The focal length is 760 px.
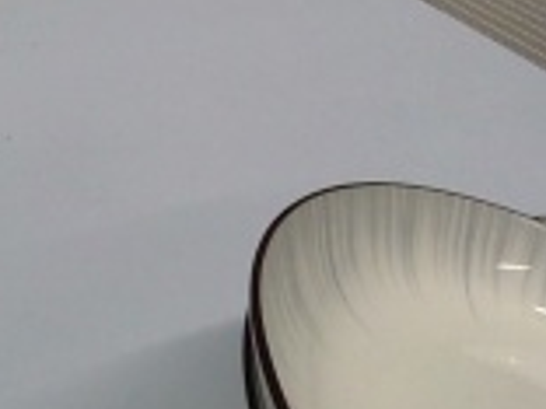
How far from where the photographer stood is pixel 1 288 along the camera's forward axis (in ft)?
0.837

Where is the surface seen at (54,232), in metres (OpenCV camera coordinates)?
(-0.083, 0.011, 0.281)

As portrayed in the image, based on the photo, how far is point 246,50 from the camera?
41.4 centimetres

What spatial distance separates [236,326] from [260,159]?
3.84 inches

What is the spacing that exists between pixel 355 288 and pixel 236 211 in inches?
3.67

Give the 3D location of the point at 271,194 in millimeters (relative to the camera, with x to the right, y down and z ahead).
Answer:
(-2, -5, 317)

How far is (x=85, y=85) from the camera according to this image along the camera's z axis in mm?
367

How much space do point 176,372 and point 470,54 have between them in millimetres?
279

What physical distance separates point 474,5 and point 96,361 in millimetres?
356

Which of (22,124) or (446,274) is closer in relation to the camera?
(446,274)

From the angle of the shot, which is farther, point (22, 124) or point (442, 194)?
point (22, 124)

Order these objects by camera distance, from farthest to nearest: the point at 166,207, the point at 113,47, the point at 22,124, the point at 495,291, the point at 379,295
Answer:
1. the point at 113,47
2. the point at 22,124
3. the point at 166,207
4. the point at 495,291
5. the point at 379,295

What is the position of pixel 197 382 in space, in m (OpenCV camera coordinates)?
(-0.024, 0.055, 0.239)

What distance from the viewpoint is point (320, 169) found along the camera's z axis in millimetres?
335

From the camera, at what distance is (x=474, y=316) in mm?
252

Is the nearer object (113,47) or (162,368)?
(162,368)

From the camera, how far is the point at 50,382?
23.0 centimetres

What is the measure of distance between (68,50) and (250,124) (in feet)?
0.373

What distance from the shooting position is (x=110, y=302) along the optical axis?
0.258 meters

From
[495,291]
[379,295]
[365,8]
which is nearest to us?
[379,295]

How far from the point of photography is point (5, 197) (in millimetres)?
293

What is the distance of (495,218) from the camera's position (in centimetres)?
25.9

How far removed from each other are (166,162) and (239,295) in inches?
3.18
